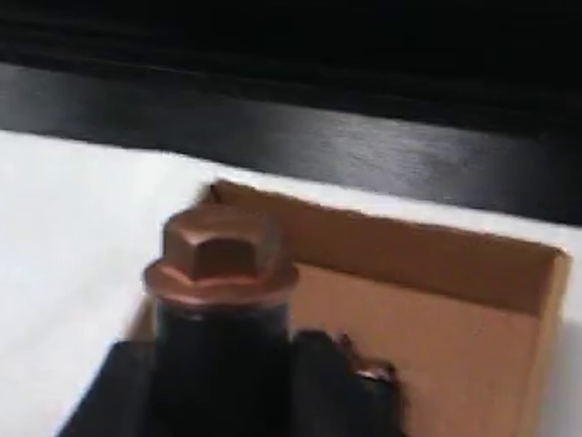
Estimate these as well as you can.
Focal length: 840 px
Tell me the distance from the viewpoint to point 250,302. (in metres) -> Looks like 0.106 m.
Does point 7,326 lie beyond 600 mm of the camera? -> no
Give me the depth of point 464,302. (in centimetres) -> It's 38.6 cm away.
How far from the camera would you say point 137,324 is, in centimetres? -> It's roughly 39.2 cm from the lens.
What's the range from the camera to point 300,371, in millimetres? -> Depth: 116 mm.
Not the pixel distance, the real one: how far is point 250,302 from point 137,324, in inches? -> I get 11.7 in.
